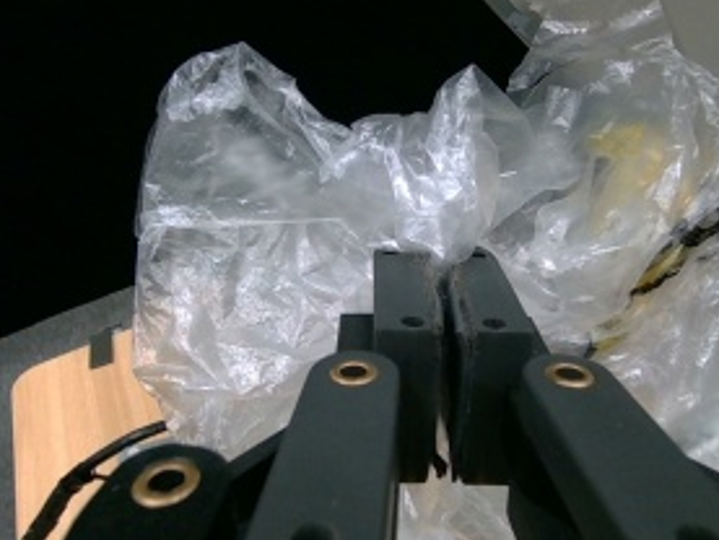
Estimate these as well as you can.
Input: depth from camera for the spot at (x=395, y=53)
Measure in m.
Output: 1.331 m
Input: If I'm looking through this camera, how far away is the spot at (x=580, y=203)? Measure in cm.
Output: 12.7 cm
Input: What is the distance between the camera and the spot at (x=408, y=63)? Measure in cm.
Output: 136.2 cm
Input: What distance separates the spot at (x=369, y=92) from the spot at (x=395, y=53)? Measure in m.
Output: 0.109 m
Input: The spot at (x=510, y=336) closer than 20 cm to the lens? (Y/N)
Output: Y
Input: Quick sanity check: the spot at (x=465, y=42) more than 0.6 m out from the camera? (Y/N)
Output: Y
